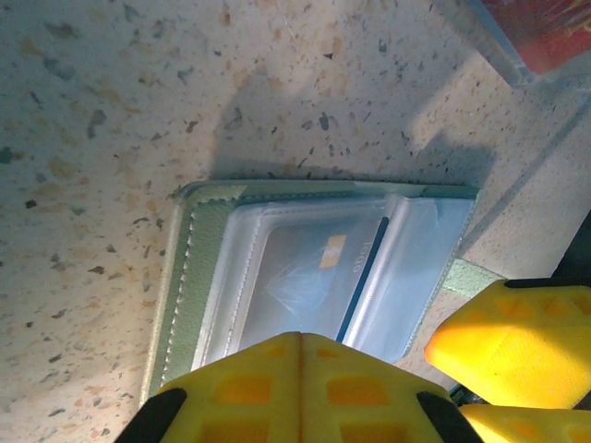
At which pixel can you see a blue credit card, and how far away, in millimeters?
(309, 277), 105 millimeters

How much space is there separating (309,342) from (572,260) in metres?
0.660

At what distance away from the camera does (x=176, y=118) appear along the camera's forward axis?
69mm

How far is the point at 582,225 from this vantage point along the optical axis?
56.3 centimetres

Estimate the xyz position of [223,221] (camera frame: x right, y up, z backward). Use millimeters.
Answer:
(-15, 0, -77)

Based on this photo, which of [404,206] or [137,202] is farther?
[404,206]

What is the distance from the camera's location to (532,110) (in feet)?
0.618

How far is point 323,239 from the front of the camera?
0.334 feet

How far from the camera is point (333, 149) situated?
0.333 ft

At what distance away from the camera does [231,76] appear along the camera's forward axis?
7.2 centimetres

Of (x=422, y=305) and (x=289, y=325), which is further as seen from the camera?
(x=422, y=305)

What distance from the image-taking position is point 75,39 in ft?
0.176

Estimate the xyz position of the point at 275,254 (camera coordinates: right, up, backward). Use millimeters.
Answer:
(-5, -8, -91)

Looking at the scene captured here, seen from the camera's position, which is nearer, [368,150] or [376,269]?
[368,150]

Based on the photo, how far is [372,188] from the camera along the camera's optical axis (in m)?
0.116

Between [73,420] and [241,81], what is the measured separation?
0.285 ft

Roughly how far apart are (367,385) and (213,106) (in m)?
0.062

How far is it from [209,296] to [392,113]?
0.253 feet
